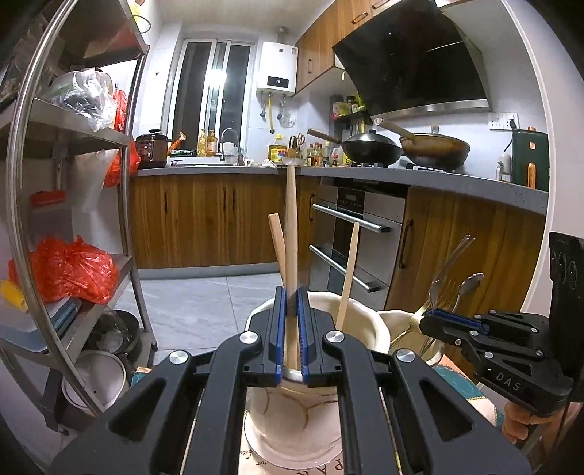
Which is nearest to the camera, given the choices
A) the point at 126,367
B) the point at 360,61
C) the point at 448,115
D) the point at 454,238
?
the point at 454,238

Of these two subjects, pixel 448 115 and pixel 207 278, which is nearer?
pixel 448 115

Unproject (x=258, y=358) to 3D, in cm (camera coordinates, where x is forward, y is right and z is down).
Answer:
(7.2, -1.1, 4.2)

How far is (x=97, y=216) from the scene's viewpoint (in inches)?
35.17

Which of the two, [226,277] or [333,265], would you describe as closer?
[333,265]

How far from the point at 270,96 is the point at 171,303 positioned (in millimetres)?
1900

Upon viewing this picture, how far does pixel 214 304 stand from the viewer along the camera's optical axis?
49.33 inches

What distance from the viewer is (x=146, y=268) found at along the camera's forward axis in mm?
1376

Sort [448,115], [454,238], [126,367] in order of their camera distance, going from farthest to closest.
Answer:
[448,115], [126,367], [454,238]

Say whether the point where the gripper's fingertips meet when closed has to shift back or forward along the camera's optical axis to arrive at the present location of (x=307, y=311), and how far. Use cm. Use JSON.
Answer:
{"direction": "back", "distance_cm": 3.2}

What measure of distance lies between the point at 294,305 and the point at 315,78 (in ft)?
5.876

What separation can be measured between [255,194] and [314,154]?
0.649 metres

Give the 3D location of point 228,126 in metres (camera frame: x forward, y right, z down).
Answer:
(1.906, -0.581, -1.083)

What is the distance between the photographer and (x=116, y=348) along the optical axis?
587 mm

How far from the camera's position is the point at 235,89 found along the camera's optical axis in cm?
181.7

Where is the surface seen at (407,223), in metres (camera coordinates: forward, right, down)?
(0.577, 0.336, -0.046)

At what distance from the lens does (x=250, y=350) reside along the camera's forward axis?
73mm

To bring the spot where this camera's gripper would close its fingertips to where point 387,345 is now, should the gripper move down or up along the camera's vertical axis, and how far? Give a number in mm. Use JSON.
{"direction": "down", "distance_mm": 23}

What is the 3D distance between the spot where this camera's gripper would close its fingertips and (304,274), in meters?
1.224

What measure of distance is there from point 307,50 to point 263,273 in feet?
6.362

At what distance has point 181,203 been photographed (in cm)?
134.7

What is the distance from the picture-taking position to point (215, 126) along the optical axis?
1864 mm

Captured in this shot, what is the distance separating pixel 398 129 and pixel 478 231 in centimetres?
45.1

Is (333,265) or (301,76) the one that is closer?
(333,265)

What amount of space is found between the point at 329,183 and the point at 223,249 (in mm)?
889

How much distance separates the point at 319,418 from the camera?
9.2 cm

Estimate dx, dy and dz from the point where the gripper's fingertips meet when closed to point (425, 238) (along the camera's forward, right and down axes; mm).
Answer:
(400, 368, -39)
